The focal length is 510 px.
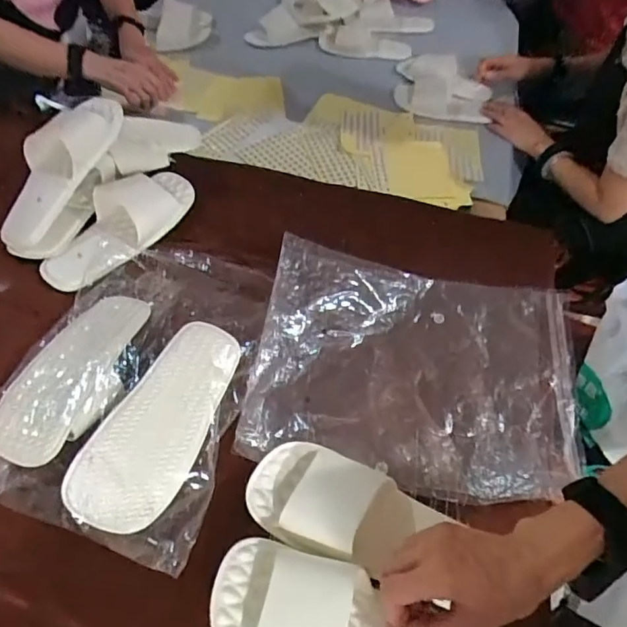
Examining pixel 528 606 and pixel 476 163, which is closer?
pixel 528 606

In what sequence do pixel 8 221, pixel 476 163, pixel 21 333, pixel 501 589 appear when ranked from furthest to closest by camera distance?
pixel 476 163 > pixel 8 221 > pixel 21 333 > pixel 501 589

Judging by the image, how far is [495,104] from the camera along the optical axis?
1.156m

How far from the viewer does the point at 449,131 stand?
1121 millimetres

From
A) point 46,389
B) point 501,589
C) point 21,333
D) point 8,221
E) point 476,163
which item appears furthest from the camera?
point 476,163

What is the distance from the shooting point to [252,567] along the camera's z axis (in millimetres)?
471

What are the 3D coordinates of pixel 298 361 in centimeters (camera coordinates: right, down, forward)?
(-1.8, 5.7, 61.1)

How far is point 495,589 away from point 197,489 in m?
0.282

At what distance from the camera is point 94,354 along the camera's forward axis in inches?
22.69

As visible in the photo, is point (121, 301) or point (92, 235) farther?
point (92, 235)

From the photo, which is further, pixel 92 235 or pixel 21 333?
pixel 92 235

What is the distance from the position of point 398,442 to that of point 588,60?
113.6 centimetres

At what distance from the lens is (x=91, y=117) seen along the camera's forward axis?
2.434ft

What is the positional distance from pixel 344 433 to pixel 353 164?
0.658 m

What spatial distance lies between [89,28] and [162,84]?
558 mm

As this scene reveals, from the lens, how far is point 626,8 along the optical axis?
1.319m

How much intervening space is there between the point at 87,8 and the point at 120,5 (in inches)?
4.44

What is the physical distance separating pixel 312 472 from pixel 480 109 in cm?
96.5

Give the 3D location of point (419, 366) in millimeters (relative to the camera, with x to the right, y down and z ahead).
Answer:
(132, 66, 637)

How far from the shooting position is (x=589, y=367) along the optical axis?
0.920m

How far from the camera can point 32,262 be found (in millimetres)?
717

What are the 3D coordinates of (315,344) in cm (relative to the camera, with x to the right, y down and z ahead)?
(0.2, 3.7, 62.1)

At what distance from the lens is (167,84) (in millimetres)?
1187
